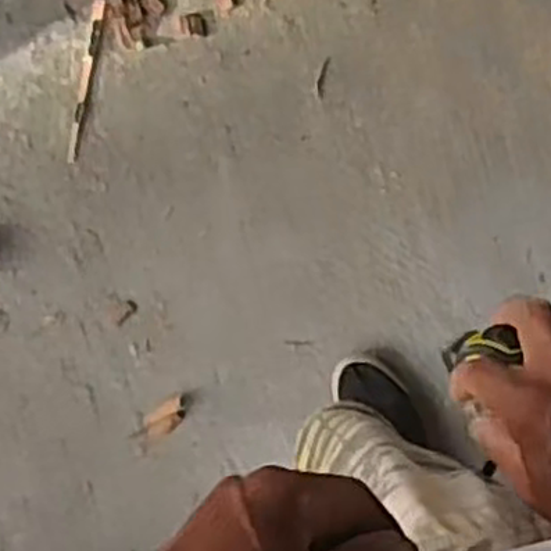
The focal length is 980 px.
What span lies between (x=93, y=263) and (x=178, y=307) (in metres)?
0.131

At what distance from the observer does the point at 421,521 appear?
505 millimetres

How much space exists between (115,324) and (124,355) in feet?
0.147

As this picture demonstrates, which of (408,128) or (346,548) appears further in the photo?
(408,128)

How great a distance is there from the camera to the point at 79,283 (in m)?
1.349

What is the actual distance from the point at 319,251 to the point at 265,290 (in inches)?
3.63

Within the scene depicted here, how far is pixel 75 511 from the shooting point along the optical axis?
1311mm

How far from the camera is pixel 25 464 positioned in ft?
4.360

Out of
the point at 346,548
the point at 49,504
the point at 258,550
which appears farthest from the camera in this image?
the point at 49,504

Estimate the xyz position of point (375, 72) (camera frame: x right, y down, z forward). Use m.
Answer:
(0.141, -0.286, 1.365)

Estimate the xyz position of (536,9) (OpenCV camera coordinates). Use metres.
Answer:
(0.377, -0.385, 1.381)

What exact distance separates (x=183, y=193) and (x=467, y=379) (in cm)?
87.7

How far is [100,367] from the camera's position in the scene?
52.64 inches

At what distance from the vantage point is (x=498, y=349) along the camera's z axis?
547mm

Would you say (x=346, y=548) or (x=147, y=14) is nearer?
(x=346, y=548)

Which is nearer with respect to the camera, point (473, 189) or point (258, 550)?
point (258, 550)

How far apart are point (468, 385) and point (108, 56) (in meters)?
0.969

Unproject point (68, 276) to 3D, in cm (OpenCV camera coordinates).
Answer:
(-28.1, 0.1, 135.0)

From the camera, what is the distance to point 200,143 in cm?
136.3

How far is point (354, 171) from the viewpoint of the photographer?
1355mm

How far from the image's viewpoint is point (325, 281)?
4.451ft

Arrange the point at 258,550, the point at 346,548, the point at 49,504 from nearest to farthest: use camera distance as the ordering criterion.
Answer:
the point at 258,550, the point at 346,548, the point at 49,504

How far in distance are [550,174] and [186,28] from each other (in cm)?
55.2
